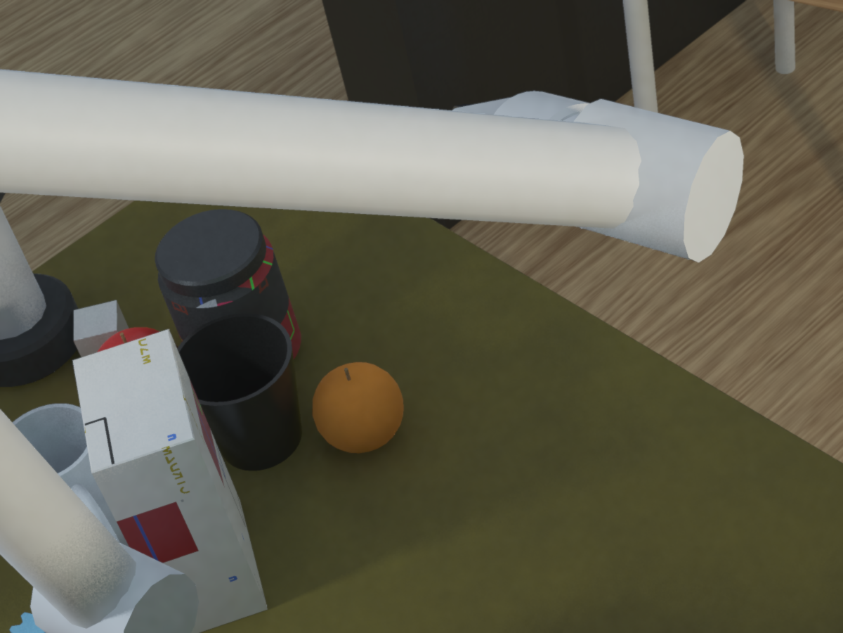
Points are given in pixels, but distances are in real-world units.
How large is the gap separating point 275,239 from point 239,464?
0.769ft

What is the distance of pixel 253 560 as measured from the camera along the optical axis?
1033 millimetres

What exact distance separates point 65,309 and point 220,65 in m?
1.463

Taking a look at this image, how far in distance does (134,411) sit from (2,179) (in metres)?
0.377

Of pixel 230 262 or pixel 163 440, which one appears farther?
pixel 230 262

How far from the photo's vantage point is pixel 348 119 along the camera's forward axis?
24.21 inches

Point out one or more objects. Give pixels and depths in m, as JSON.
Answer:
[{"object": "cup", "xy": [238, 372], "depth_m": 1.123}, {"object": "box", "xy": [167, 474], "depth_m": 0.917}]

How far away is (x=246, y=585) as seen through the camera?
1.001 meters

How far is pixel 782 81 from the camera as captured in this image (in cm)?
233.0

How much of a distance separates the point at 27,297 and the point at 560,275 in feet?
3.478

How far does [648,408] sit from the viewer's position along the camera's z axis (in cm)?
108.2

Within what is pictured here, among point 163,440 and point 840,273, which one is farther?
point 840,273

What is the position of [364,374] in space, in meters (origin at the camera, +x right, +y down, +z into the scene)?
(-0.038, 0.039, 1.074)

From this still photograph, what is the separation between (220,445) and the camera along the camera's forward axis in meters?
1.091

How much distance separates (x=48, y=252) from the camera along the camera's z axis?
235.6 cm

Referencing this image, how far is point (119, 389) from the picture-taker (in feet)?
3.092

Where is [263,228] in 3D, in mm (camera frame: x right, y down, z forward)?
(-126, -70, 1284)
